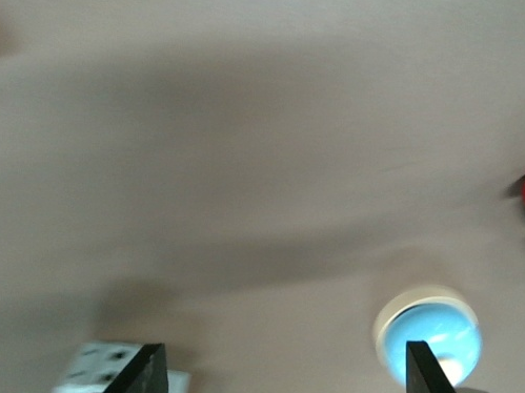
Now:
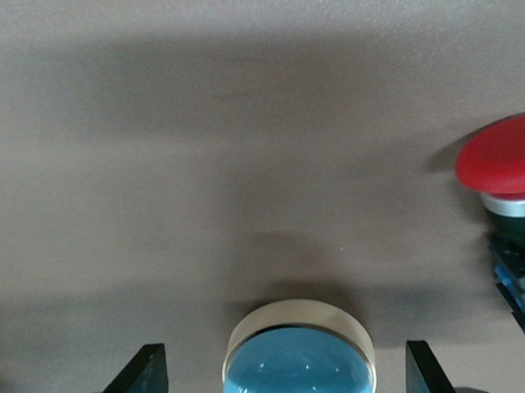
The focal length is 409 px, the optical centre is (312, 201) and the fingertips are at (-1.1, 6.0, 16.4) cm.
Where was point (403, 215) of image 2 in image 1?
[486, 226]
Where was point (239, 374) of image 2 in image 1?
[396, 336]
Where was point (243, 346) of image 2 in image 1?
[396, 320]
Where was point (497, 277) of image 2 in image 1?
out of view
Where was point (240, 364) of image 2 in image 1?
[396, 330]
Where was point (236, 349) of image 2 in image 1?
[387, 323]
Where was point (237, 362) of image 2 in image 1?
[393, 329]
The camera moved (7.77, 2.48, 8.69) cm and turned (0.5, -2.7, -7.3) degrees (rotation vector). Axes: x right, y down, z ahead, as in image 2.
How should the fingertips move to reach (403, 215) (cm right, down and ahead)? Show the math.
Same point in image 1: (486, 226)
Lens distortion: small
Without the rotation = (486, 226) rotated by (-0.5, 2.7, 7.3) degrees = (504, 254)
Parallax in x = 504 − 403 = 101 px
Pixels from centre = 504 − 312 = 192 px
Depth = (focal length × move right − pixels from centre × move ahead) / parallax = (409 × 7.77 − 192 × 8.69) / 101 = (3177.93 − 1668.48) / 101 = 1509.45 / 101 = 14.9 cm
Right of the camera = (x − centre x) × depth / focal length = (403 − 312) × 14.9 / 409 = 3.3 cm
Down from the camera = (y − centre y) × depth / focal length = (215 − 201) × 14.9 / 409 = 0.5 cm
Offset = (right, down, depth) − fingertips = (3.3, 0.5, 14.9) − (-1.1, 6.0, 16.4) = (4.4, -5.5, -1.5) cm
Between the fingers? no
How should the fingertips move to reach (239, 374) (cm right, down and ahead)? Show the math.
Same point in image 1: (396, 336)
Lens distortion: small
Without the rotation = (396, 336) rotated by (-0.5, 2.7, 7.3) degrees = (398, 352)
Parallax in x = 398 − 239 = 159 px
Pixels from centre = 398 − 312 = 86 px
Depth = (focal length × move right − pixels from centre × move ahead) / parallax = (409 × 7.77 − 86 × 8.69) / 159 = (3177.93 − 747.34) / 159 = 2430.59 / 159 = 15.3 cm
Right of the camera = (x − centre x) × depth / focal length = (239 − 312) × 15.3 / 409 = -2.7 cm
Down from the camera = (y − centre y) × depth / focal length = (374 − 201) × 15.3 / 409 = 6.5 cm
Offset = (right, down, depth) − fingertips = (-2.7, 6.5, 15.3) − (-1.1, 6.0, 16.4) = (-1.6, 0.5, -1.1) cm
Between the fingers? yes
